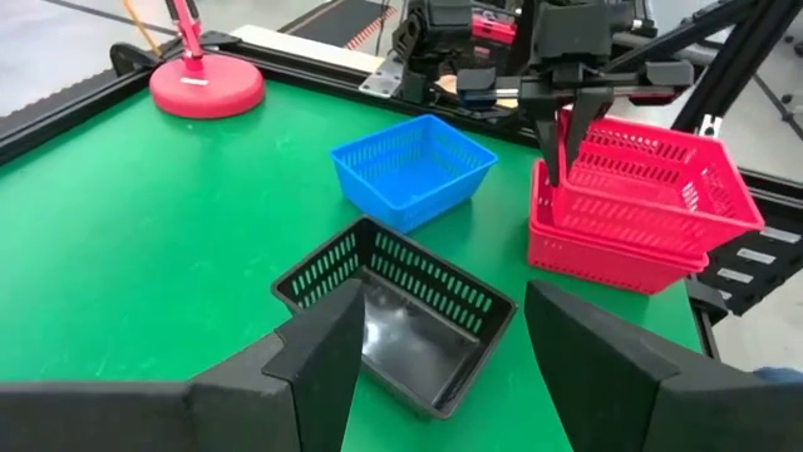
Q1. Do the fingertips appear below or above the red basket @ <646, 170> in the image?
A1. below

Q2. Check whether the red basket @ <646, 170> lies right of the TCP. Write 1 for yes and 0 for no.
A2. 1

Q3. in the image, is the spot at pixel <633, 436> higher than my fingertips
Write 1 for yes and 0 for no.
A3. 0

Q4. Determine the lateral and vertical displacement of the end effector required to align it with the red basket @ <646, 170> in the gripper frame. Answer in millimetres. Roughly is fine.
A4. right: 244 millimetres, then down: 31 millimetres

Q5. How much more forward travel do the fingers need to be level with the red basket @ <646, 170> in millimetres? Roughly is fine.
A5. approx. 325 millimetres

